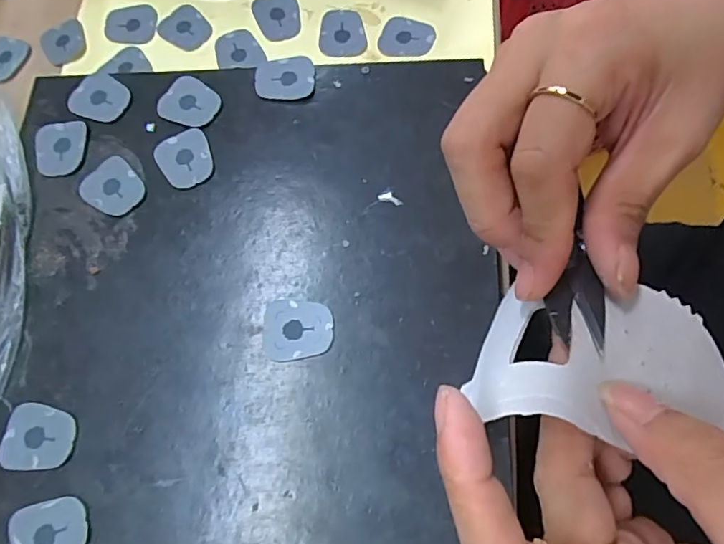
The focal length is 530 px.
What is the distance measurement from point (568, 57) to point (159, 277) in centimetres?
24.7

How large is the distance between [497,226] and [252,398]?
0.576 feet

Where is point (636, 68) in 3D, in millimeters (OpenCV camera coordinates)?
(79, -58, 152)

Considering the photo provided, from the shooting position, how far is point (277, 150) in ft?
1.078

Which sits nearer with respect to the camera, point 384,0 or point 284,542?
point 284,542

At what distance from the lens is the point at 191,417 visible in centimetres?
28.4

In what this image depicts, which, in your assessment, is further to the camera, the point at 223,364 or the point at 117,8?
the point at 117,8

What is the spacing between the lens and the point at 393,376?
28.4 cm

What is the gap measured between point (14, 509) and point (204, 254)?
0.163 meters

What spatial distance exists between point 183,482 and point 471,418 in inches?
7.83

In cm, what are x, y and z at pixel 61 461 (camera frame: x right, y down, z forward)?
(-15.9, 10.0, 27.9)

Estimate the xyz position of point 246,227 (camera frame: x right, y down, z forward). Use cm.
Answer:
(-6.9, -2.7, 31.6)

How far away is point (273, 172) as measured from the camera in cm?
32.5

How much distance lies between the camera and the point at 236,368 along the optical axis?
11.45 inches

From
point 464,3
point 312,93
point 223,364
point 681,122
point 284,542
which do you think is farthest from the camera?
point 464,3

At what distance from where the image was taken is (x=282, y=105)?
34.2 centimetres

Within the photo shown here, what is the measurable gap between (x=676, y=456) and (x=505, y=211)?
8.0 centimetres

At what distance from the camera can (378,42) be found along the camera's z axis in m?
0.381

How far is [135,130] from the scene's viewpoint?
0.342 meters

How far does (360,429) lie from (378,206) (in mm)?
128

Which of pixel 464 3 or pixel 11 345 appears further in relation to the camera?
pixel 464 3

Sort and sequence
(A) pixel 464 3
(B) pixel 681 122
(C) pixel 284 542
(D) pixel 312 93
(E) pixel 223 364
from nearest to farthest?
(B) pixel 681 122
(C) pixel 284 542
(E) pixel 223 364
(D) pixel 312 93
(A) pixel 464 3

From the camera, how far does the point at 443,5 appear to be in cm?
38.7
